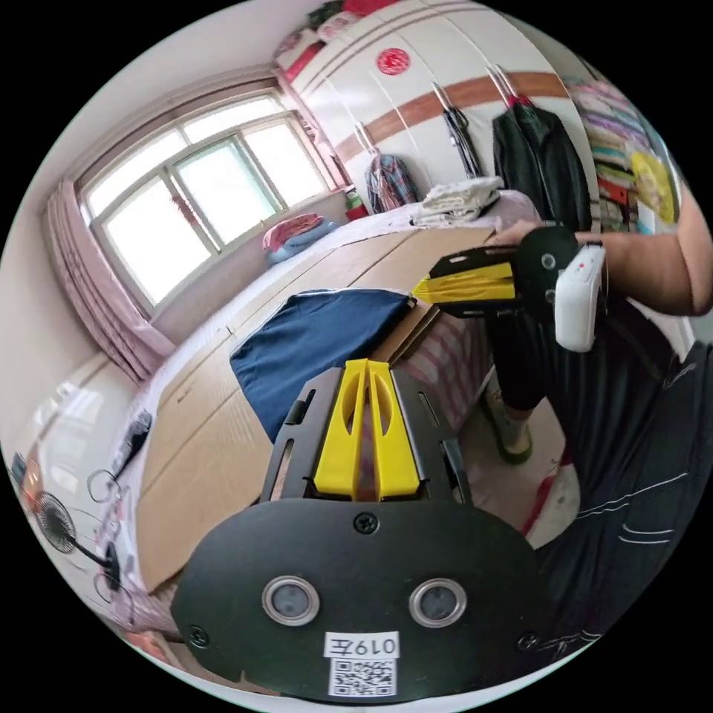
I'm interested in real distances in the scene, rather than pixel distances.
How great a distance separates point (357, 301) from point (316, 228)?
1977 mm

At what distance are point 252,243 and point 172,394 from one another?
2.025m

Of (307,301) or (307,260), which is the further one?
(307,260)

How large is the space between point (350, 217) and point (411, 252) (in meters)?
2.711

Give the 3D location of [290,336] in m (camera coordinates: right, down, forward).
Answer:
(-0.146, -0.054, 0.429)

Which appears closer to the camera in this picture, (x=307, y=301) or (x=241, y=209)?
(x=307, y=301)

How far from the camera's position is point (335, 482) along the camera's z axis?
63 millimetres

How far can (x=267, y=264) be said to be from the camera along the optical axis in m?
2.171

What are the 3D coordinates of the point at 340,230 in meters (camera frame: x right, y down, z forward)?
(-0.176, -1.208, 1.718)

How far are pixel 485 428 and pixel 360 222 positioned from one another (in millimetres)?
1775

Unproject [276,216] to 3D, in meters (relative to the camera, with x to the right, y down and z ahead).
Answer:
(-1.057, -1.841, 2.171)

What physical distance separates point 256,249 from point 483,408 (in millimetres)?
2615

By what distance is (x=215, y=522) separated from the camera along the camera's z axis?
196 millimetres

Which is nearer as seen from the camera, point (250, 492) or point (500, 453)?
point (250, 492)

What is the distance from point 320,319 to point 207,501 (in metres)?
0.390

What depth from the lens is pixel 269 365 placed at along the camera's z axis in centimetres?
37.9

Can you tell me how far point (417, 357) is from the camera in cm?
32.7

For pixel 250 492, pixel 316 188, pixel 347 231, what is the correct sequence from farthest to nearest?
1. pixel 316 188
2. pixel 347 231
3. pixel 250 492

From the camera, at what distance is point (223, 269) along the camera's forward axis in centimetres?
190.2

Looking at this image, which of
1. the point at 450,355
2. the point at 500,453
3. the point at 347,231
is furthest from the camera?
the point at 347,231

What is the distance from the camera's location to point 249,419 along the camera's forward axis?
326 millimetres

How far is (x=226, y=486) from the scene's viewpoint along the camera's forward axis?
0.777 ft

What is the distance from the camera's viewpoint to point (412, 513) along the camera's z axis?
48 mm
